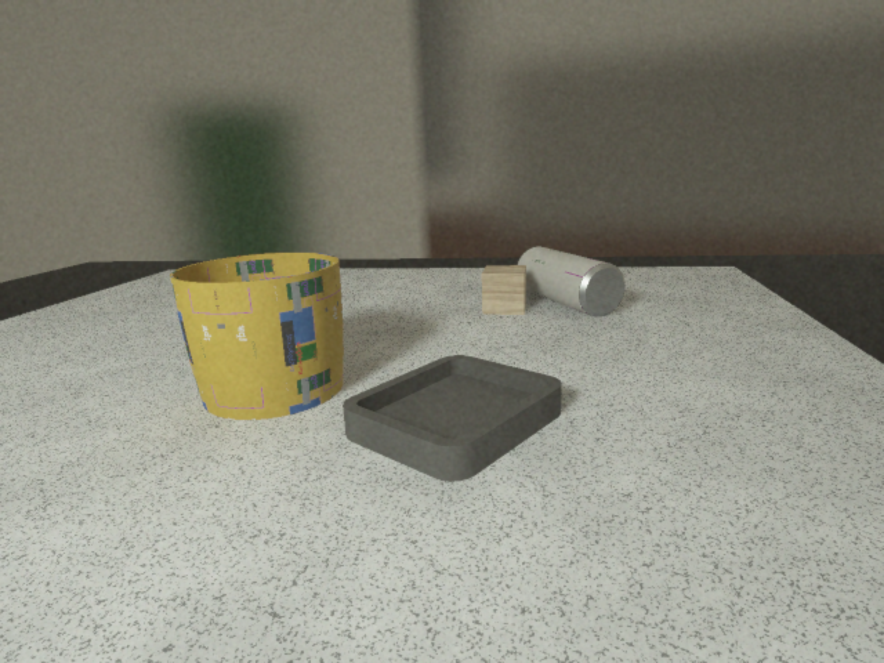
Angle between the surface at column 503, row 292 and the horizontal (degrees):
90°
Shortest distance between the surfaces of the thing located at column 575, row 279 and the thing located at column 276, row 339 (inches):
9.4 in
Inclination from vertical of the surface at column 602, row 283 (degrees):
0°
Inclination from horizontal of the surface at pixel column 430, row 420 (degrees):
0°
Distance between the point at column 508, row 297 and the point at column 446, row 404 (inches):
9.4 in
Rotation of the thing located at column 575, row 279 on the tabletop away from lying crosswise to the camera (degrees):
69°
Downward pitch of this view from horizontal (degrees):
17°
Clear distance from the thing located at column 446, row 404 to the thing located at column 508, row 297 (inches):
7.1 in
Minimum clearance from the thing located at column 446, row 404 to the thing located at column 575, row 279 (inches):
7.2 in
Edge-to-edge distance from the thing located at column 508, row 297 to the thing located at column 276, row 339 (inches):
7.5 in
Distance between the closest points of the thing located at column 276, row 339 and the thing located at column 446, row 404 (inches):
1.6 in
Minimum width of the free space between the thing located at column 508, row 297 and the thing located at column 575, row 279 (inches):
0.5 in
